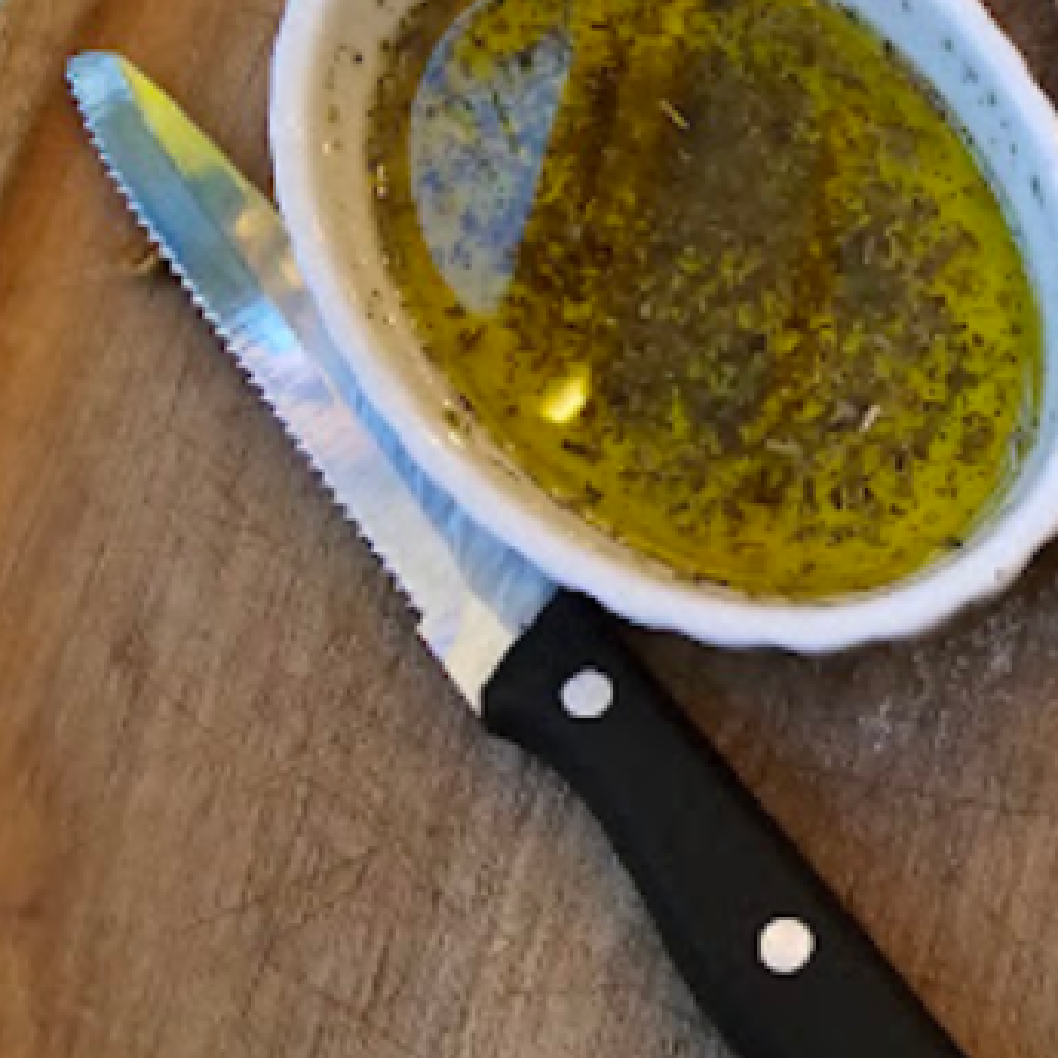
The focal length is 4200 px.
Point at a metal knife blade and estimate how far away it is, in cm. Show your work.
Location: (302, 369)
Edges: (87, 56), (504, 651)
Size in the image = sqrt((504 - 87)^2 + (651 - 56)^2) = 727 px
Actual size ≈ 11.0 cm
Depth = focal length * actual size / size in the image = 4200 * 11.0 / 727 = 63.5 cm
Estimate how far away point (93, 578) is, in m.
0.645
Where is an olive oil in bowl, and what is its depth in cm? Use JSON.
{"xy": [703, 256], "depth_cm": 64.1}
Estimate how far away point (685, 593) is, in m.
0.603
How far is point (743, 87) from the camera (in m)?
0.648
